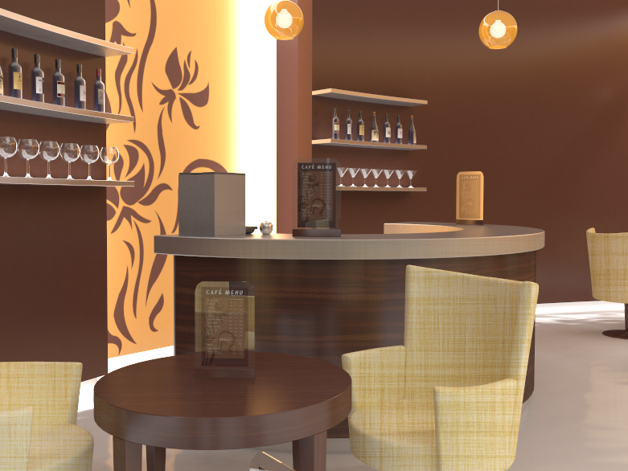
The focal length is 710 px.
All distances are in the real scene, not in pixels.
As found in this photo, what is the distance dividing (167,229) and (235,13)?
2.19 meters

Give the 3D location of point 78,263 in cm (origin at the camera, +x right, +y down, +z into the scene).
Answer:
(-152, 18, 463)

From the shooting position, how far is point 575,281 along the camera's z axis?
8276mm

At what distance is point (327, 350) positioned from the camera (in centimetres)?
360

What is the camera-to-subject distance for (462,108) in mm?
7614

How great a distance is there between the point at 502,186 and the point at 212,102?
337 cm

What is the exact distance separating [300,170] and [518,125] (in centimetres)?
487

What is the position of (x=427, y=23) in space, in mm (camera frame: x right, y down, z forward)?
(1175, -2196, 7335)

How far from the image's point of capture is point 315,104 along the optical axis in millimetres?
6515

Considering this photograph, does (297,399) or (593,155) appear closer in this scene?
(297,399)

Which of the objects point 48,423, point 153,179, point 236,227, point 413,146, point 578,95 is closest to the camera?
point 48,423

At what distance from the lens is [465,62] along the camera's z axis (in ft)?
24.9

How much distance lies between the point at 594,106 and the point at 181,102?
15.9ft

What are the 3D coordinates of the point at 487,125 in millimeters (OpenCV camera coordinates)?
(1905, -1204, 7774)

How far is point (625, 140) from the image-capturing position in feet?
27.4

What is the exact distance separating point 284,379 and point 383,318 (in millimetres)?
1240

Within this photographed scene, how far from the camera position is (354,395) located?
2863 mm

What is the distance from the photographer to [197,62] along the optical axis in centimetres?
641

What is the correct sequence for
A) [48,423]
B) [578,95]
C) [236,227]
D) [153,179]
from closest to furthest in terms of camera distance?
[48,423], [236,227], [153,179], [578,95]

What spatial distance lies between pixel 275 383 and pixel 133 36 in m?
4.28

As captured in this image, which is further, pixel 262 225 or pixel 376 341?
pixel 262 225

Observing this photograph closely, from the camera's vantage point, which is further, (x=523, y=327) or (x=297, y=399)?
(x=523, y=327)

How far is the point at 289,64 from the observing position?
764cm
